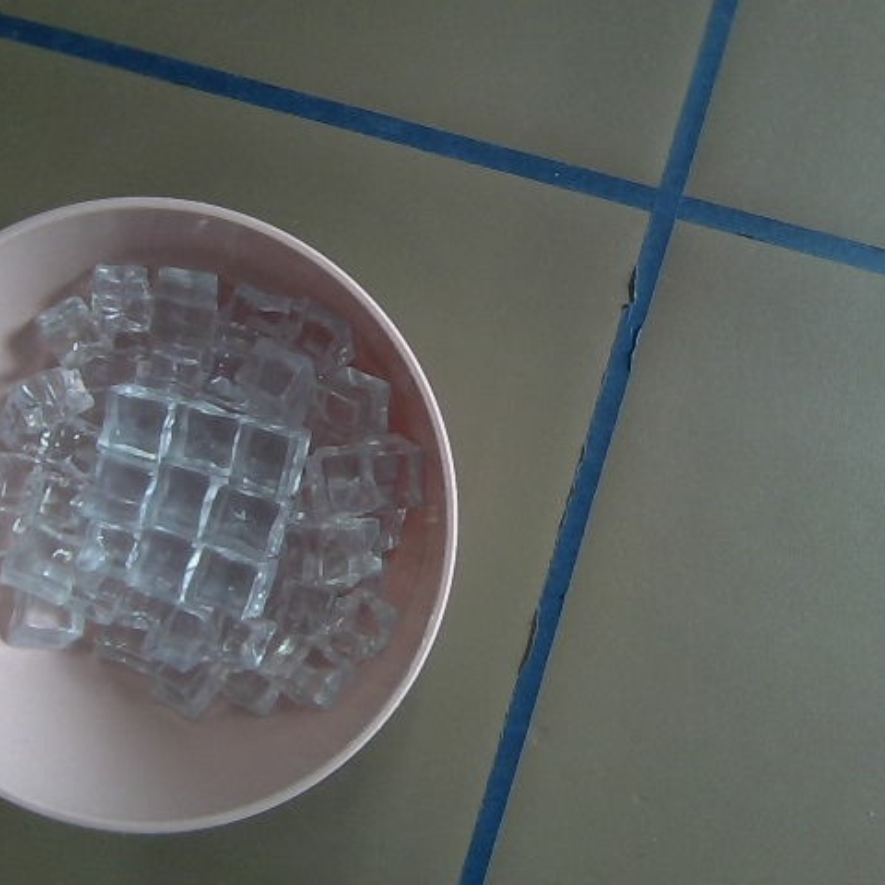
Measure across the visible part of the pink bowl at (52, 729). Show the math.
Real span ≈ 20.2 cm
Edges: (165, 200), (165, 830)
Apparent span = 830 − 200 = 630 px
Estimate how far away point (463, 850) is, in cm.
36.2
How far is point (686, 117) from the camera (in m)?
0.353
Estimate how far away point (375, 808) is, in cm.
36.3
